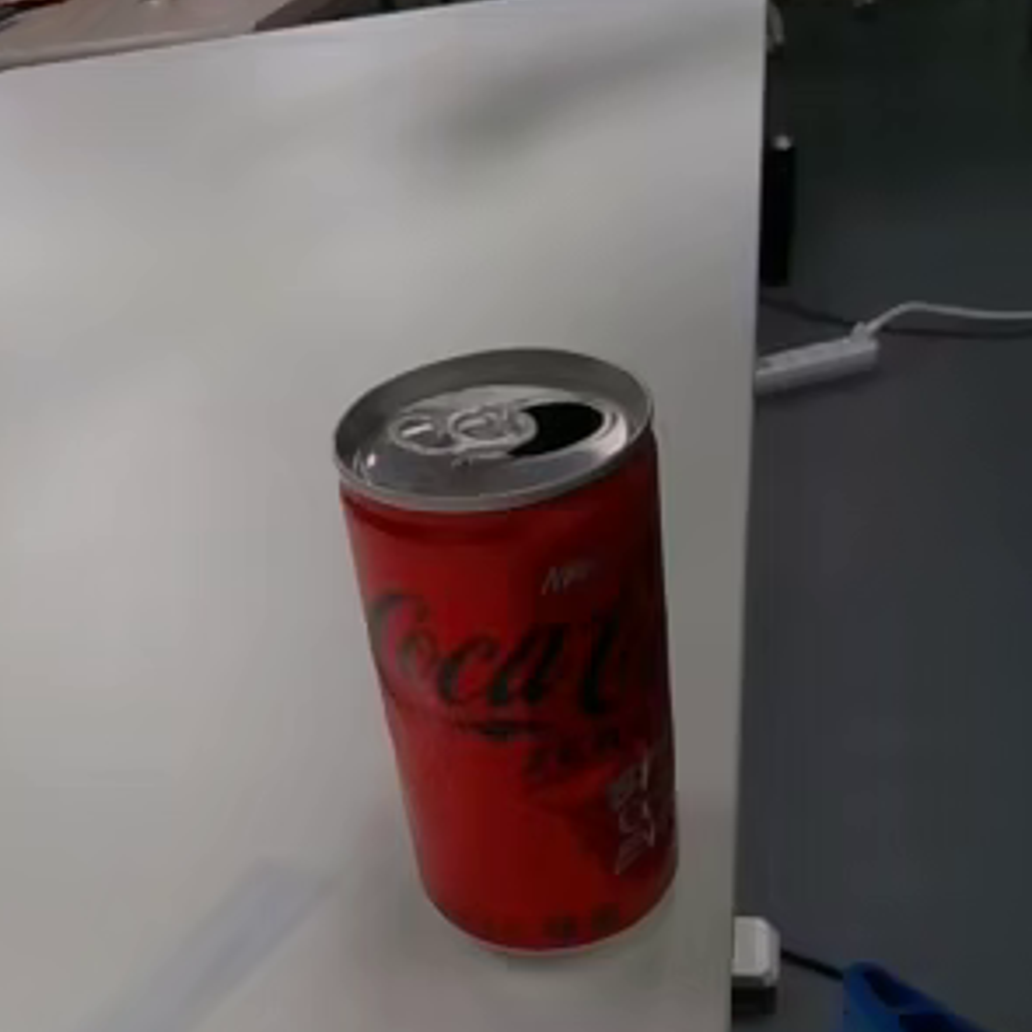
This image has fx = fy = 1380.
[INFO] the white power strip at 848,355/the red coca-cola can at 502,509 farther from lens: the white power strip
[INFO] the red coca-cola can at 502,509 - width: 49 millimetres
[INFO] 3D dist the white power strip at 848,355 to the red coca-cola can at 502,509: 2204 millimetres
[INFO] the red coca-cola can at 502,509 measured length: 111 millimetres
